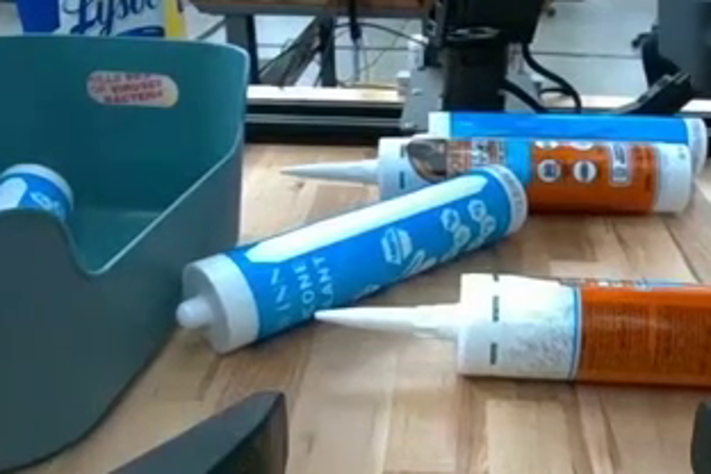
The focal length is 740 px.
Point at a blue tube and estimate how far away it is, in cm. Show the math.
Position in the image: (260, 288)
Opposite edges: (338, 218), (363, 294)
Apparent size = √((363 − 338)² + (294 − 218)²) = 80 px
Real size ≈ 4.3 cm
Distance from the camera = focal length × real size / apparent size = 740 × 4.3 / 80 = 39.8 cm
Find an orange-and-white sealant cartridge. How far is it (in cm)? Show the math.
Position in the image: (696, 336)
Opposite edges: (624, 381), (630, 283)
Apparent size = √((630 − 624)² + (381 − 283)²) = 98 px
Real size ≈ 4.6 cm
Distance from the camera = focal length × real size / apparent size = 740 × 4.6 / 98 = 34.7 cm
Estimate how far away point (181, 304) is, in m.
0.365
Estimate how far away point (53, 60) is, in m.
0.458
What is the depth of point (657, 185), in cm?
51.8
